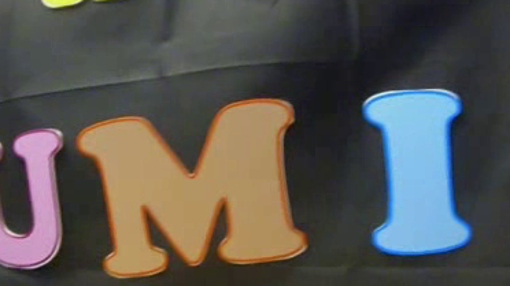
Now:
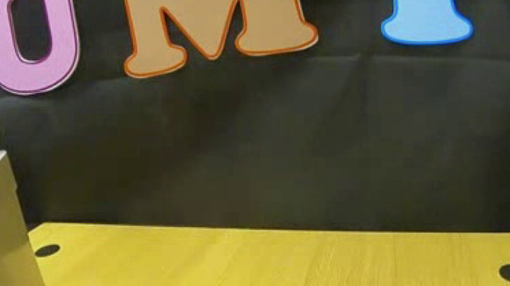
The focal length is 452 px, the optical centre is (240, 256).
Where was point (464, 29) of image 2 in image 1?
[461, 234]
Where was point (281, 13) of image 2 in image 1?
[268, 218]
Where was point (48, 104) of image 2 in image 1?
[32, 282]
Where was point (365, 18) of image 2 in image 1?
[357, 224]
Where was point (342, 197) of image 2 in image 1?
out of view
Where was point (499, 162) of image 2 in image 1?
out of view
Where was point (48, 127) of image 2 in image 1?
out of view
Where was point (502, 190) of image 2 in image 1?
out of view
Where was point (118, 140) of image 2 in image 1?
out of view
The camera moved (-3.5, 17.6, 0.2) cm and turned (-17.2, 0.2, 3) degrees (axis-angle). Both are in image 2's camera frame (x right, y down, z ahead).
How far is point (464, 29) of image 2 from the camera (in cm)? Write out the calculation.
In image 1: (461, 234)
Lens distortion: too large to triangulate
Estimated depth ≈ 57.6 cm
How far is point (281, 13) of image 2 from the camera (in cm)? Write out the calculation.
In image 1: (268, 218)
Lens distortion: too large to triangulate
Estimated depth ≈ 63.1 cm
